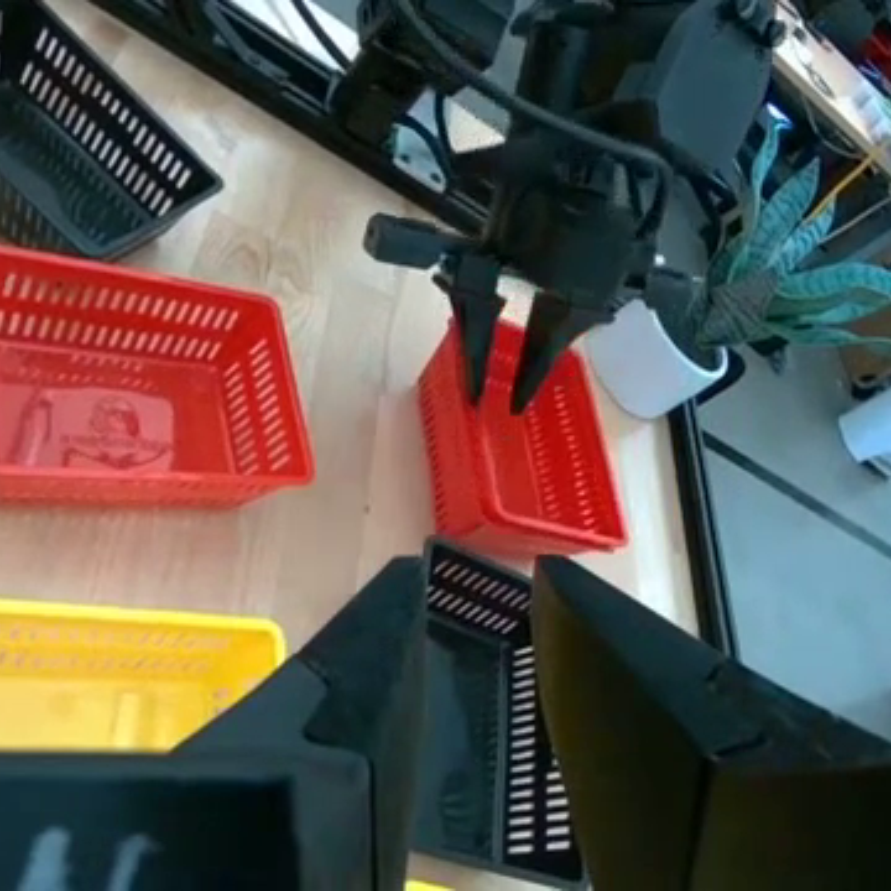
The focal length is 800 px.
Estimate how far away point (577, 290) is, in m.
0.386
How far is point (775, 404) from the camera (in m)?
2.864
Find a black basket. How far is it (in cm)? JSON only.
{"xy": [3, 97], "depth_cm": 46.1}
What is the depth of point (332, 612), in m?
0.424
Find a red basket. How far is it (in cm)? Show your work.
Position in the image: (134, 387)
Edges: (142, 273), (142, 503)
Apparent size = 503 - 273 = 230 px
Physical size: about 11.2 cm
Depth = focal length * physical size / apparent size = 800 * 11.2 / 230 = 39.0 cm
